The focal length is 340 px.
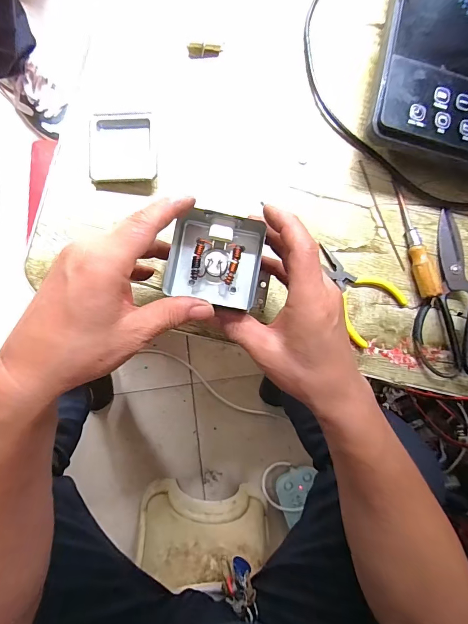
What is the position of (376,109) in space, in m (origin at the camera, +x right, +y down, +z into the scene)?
(0.144, -0.205, 0.344)

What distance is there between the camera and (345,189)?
404 mm

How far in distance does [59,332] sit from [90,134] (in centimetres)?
25.9

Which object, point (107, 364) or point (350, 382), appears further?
point (350, 382)

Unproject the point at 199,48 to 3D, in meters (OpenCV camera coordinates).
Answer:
(-0.038, -0.291, 0.375)

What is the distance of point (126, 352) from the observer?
0.231 meters

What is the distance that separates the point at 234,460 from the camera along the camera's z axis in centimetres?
84.1

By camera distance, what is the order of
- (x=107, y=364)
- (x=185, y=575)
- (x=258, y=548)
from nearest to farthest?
(x=107, y=364) < (x=185, y=575) < (x=258, y=548)

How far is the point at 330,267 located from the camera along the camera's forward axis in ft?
1.278

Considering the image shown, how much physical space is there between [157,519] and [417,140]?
2.579 ft

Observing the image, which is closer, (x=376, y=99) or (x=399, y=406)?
(x=376, y=99)

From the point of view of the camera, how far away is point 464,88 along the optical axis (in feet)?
1.161

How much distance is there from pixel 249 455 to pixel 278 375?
0.656 metres

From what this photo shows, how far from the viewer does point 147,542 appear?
684mm

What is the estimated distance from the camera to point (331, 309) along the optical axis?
24.6 centimetres

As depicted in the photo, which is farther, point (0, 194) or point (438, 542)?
point (0, 194)

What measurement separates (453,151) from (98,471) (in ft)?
2.927

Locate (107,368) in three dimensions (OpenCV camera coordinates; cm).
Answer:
(-8.4, 3.8, 22.7)

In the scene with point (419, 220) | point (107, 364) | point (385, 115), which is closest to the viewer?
point (107, 364)

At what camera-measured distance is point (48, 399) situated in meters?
0.212

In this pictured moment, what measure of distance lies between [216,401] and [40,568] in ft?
1.867

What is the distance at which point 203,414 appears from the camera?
83.7 centimetres

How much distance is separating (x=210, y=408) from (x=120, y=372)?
232mm
